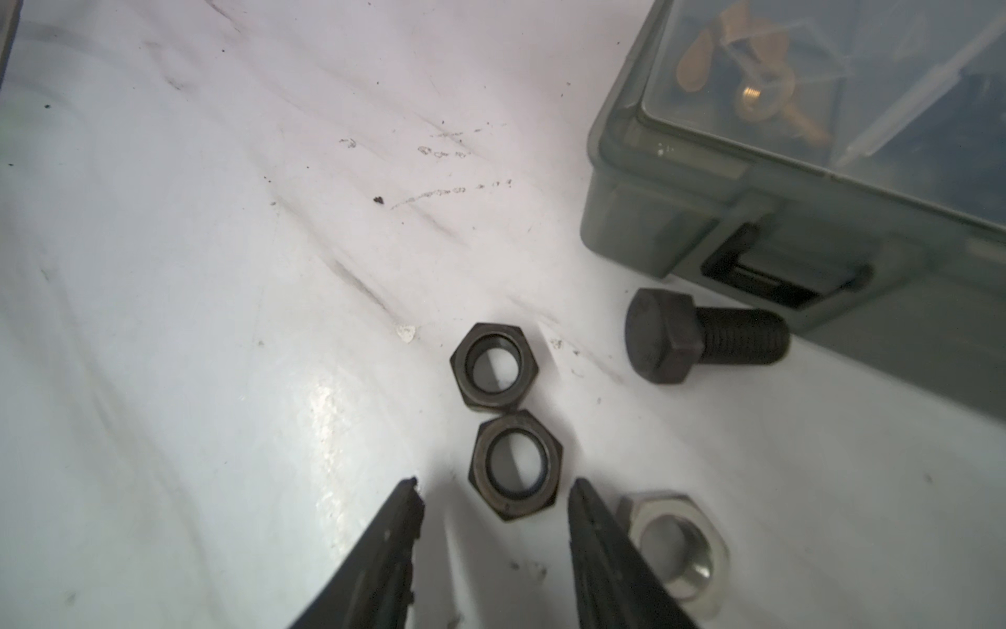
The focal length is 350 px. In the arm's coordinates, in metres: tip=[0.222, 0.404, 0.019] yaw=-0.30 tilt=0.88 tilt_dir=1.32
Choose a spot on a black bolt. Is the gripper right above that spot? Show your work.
Black bolt: pixel (679, 335)
Spot straight below the gripper: (485, 497)
Gap right in the image: about 0.051 m
Gap up in the image: about 0.036 m
Image right, in the arm's axes = (cos(yaw), sin(yaw)) = (cos(-0.30), sin(-0.30)) = (0.955, -0.296)
Image up, in the arm's axes = (-sin(yaw), cos(yaw)) = (0.296, 0.955)
Move = gap right * image right + gap up * image up = 0.051 * (0.955, -0.296) + 0.036 * (0.296, 0.955) = (0.059, 0.019) m
Goal = tip + move = (0.222, 0.404) + (0.059, 0.019) = (0.281, 0.423) m
Length of the move = sqrt(0.059^2 + 0.019^2) = 0.062 m
Lined up (within 0.02 m)? 0.062 >= 0.02, so no
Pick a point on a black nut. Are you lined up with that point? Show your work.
Black nut: pixel (487, 335)
Spot straight below the gripper: (485, 497)
Gap right in the image: about 0.001 m
Gap up in the image: about 0.041 m
Image right, in the arm's axes = (cos(yaw), sin(yaw)) = (cos(-0.30), sin(-0.30)) = (0.955, -0.296)
Image up, in the arm's axes = (-sin(yaw), cos(yaw)) = (0.296, 0.955)
Move = gap right * image right + gap up * image up = 0.001 * (0.955, -0.296) + 0.041 * (0.296, 0.955) = (0.013, 0.039) m
Goal = tip + move = (0.222, 0.404) + (0.013, 0.039) = (0.235, 0.443) m
Length of the move = sqrt(0.013^2 + 0.039^2) = 0.041 m
Lined up (within 0.02 m)? 0.041 >= 0.02, so no
